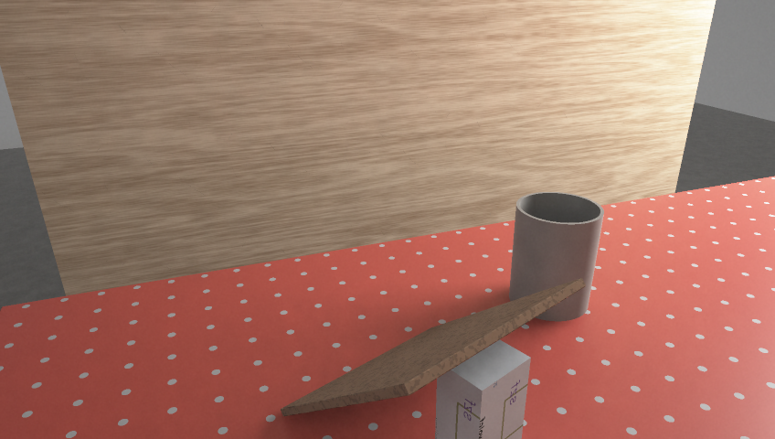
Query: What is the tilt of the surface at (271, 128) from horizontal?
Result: ~90 degrees
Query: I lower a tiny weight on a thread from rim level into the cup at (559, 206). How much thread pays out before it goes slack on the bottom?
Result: ~89 mm
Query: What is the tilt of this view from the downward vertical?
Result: ~66 degrees
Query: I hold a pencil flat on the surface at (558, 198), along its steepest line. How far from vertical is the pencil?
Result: ~1 degree
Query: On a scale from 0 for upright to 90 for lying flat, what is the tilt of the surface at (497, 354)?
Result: ~90 degrees
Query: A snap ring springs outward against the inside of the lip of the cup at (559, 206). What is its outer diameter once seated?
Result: ~66 mm
